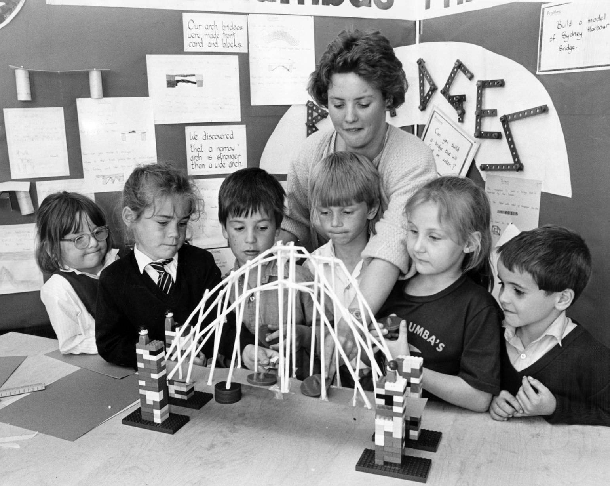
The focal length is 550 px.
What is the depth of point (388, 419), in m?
1.107
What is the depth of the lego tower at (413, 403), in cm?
117.7
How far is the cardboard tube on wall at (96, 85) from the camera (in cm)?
215.0
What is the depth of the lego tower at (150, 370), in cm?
127.7
